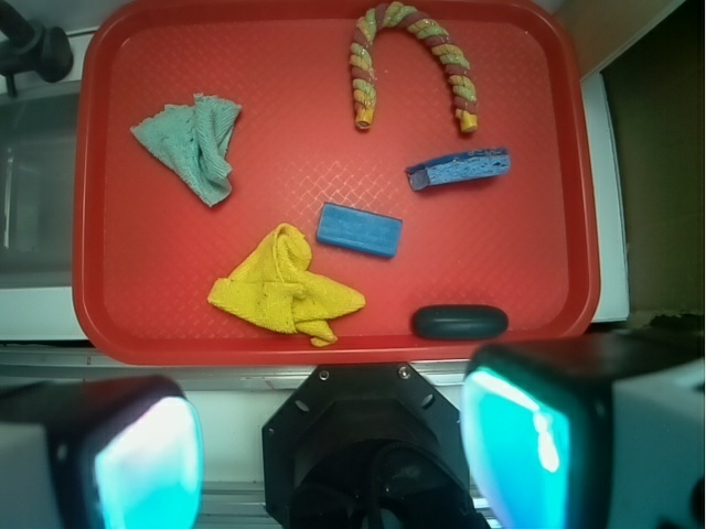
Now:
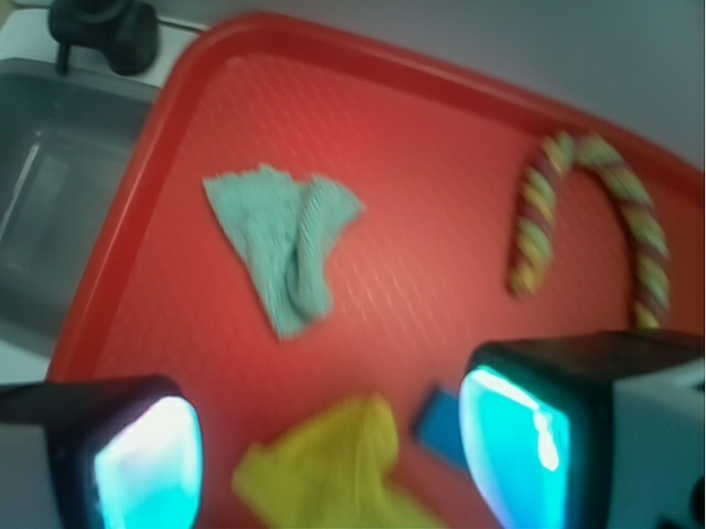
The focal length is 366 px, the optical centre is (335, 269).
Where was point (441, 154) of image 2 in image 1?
[286, 55]
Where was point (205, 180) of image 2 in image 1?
[132, 128]
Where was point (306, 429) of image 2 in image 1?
[247, 259]
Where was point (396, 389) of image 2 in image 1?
[300, 218]
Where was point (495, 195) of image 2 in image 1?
[332, 69]
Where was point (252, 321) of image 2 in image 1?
[192, 207]
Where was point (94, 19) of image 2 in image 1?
[24, 49]
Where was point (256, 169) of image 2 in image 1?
[163, 109]
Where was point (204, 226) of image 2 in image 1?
[142, 158]
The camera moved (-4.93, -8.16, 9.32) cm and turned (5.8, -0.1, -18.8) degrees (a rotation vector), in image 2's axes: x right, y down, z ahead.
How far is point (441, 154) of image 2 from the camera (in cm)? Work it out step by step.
Match in image 1: (286, 55)
Lens distortion: too large to triangulate
Depth ~ 21.8 cm
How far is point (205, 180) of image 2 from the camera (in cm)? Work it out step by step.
Match in image 1: (132, 128)
Lens distortion: too large to triangulate
Depth ~ 20.2 cm
